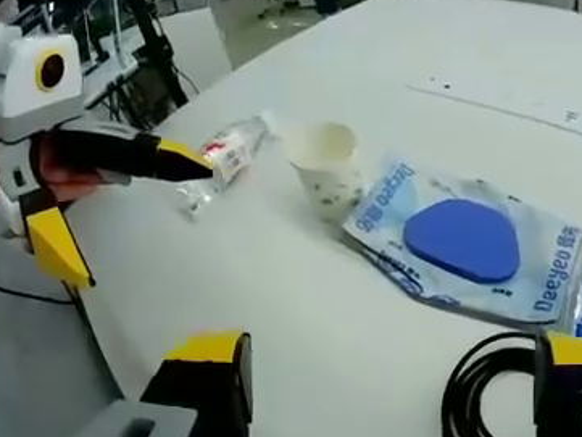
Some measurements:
In this picture, how far from the camera is the spot at x=231, y=20? In inches, please. Tell me briefly.
Answer:
That's 176.1 inches.
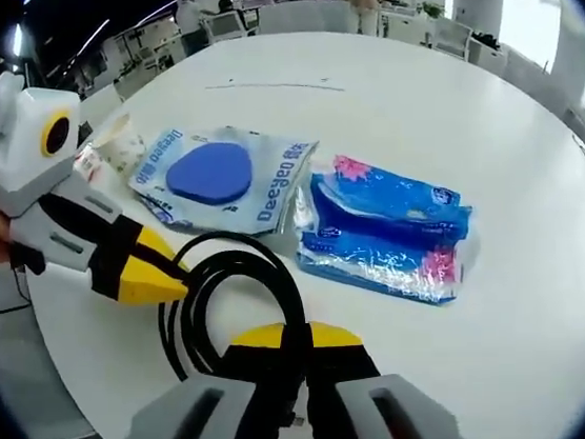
In this picture, how far from the camera is the spot at x=162, y=339? In inches, please. Tell me briefly.
Answer:
That's 5.0 inches.
